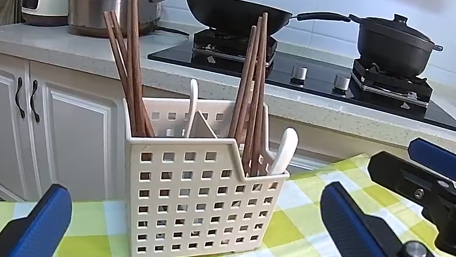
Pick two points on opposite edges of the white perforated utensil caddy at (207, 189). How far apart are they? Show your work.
Physical span ≈ 16.0 cm
Opposite edges: (204, 99), (210, 254)
Span in the image = √((210 − 204)² + (254 − 99)²) = 155 px
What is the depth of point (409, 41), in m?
0.613
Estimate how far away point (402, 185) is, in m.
0.130
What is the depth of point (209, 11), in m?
0.764
